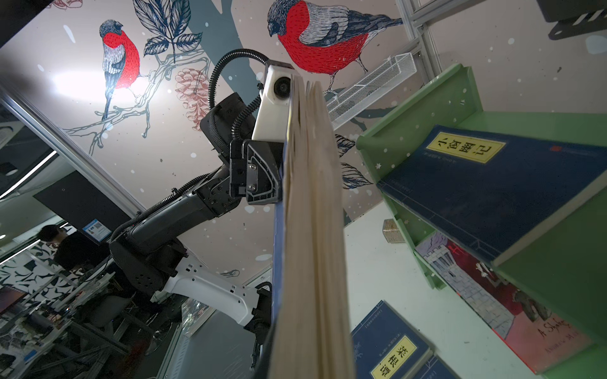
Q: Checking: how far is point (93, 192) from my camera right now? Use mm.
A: Approximately 736 mm.
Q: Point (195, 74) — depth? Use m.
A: Approximately 0.615 m.
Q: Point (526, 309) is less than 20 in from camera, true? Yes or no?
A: Yes.
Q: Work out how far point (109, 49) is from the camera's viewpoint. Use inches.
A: Approximately 22.3 in.
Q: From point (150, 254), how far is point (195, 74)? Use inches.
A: Approximately 18.7 in.
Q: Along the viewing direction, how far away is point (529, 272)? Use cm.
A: Approximately 15.9 cm.
